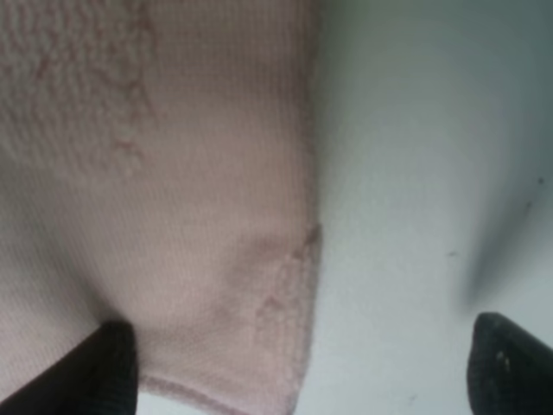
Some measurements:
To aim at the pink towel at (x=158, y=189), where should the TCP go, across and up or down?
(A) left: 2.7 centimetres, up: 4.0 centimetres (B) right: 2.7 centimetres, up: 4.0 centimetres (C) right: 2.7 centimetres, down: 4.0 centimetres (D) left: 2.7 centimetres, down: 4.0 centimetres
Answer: (A)
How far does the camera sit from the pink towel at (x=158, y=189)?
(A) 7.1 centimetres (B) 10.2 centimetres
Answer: (B)
